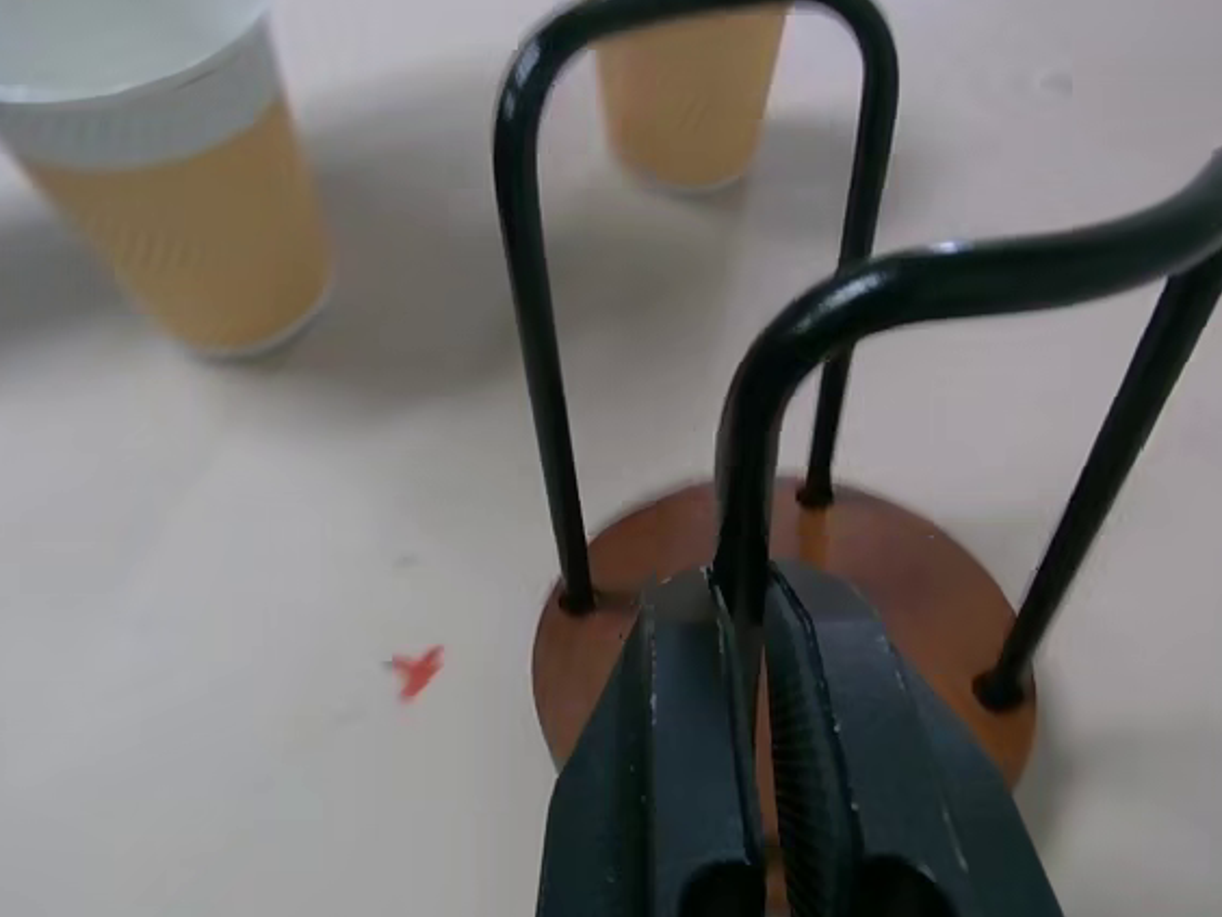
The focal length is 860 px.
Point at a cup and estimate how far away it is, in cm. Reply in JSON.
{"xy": [133, 98], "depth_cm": 18.4}
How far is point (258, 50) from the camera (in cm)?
20.3
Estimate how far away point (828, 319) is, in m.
0.071
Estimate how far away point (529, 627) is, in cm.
20.2
